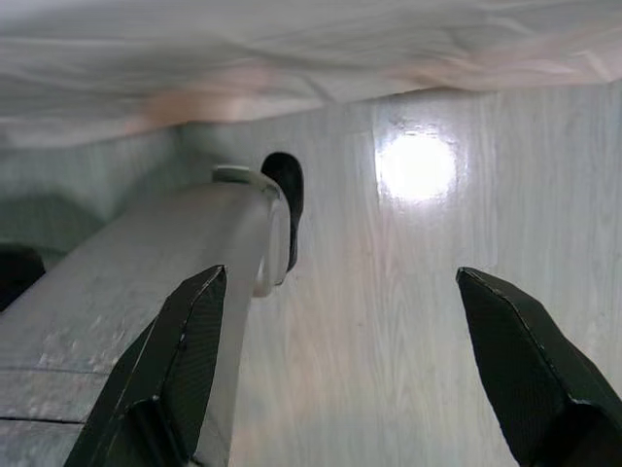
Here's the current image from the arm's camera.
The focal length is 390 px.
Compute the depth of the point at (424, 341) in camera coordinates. 26.5 in
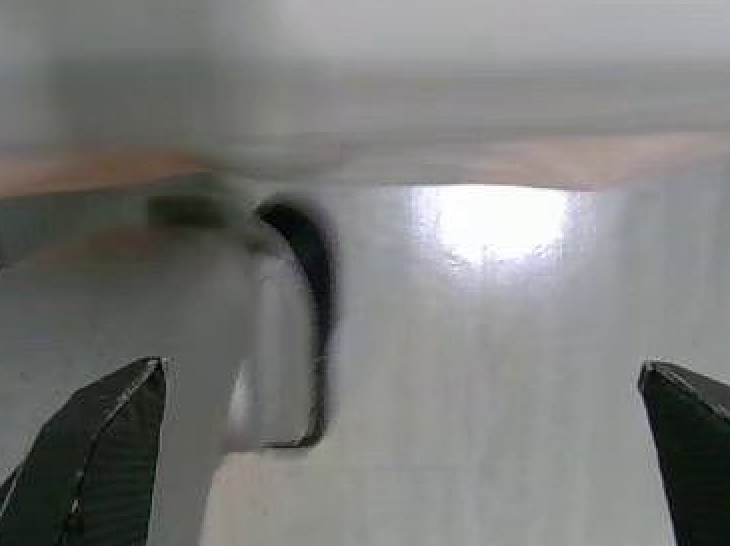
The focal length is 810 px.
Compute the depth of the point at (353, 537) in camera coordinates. 25.7 in
